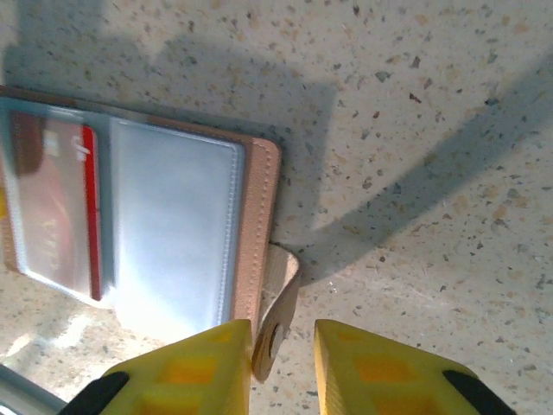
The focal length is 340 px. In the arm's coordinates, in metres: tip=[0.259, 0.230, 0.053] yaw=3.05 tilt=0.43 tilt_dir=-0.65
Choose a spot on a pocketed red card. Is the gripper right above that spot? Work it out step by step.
Pocketed red card: pixel (54, 150)
Where the gripper would land: (321, 276)
Offset right in the image: about -0.119 m
Offset up in the image: about 0.047 m
Image right, in the arm's axes = (cos(yaw), sin(yaw)) = (cos(3.05), sin(3.05)) = (-0.996, 0.091)
Image up, in the arm's axes = (-sin(yaw), cos(yaw)) = (-0.091, -0.996)
Move = offset right * image right + offset up * image up = -0.119 * (-0.996, 0.091) + 0.047 * (-0.091, -0.996) = (0.114, -0.058) m
Target = tip + move = (0.259, 0.230) + (0.114, -0.058) = (0.373, 0.172) m
Length of the move = sqrt(0.114^2 + (-0.058)^2) = 0.128 m
Lined up (within 0.02 m)? 0.128 >= 0.02, so no
